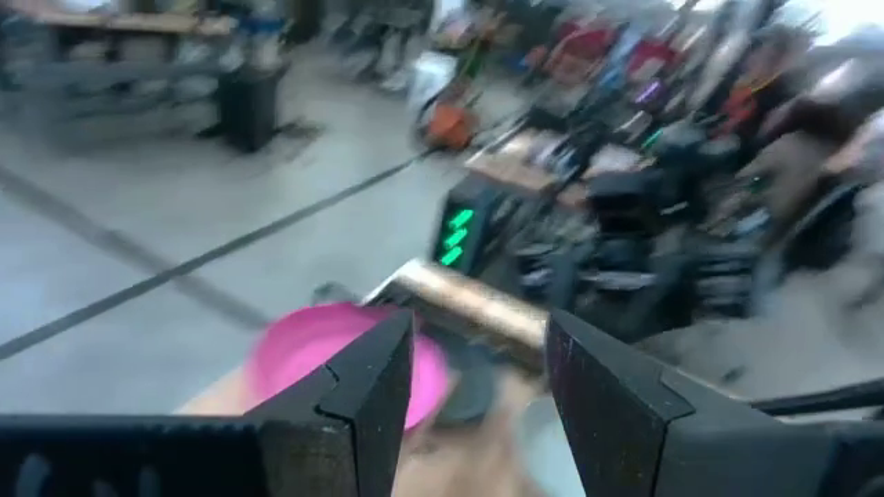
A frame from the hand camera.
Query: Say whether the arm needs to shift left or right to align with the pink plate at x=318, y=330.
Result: left
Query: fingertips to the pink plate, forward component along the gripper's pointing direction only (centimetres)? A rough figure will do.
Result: 35
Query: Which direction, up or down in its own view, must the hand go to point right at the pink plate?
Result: down
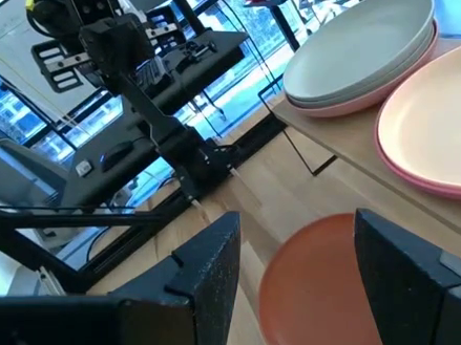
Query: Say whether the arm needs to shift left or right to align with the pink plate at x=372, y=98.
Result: right
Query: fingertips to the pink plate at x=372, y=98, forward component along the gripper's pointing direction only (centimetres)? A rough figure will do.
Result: 26
